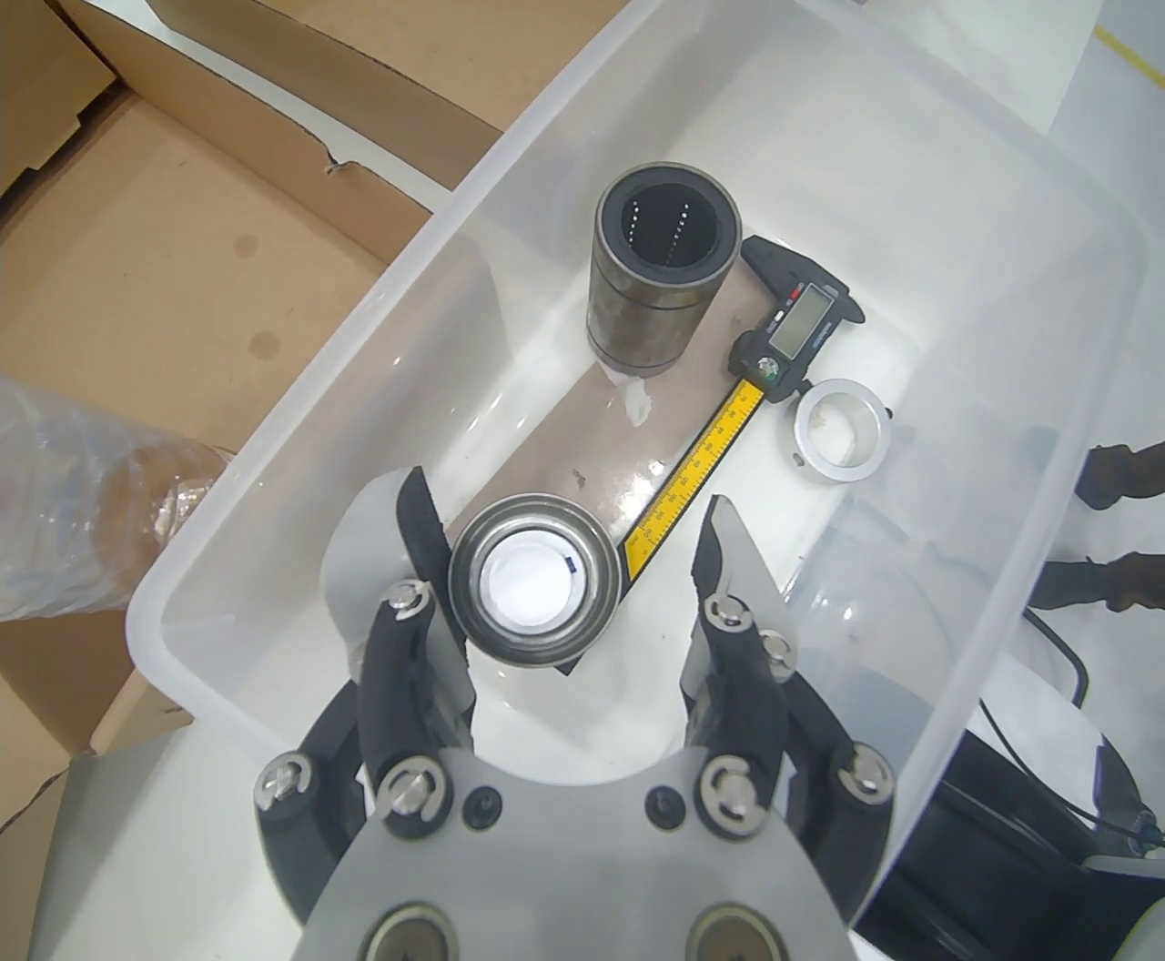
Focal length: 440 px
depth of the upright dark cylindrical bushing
I'd estimate 145 millimeters.
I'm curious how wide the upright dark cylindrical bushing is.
Probably around 46 millimeters.
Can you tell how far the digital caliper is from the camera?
It's about 204 millimeters away.
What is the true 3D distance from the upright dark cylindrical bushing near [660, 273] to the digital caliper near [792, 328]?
I'd say 96 millimeters.
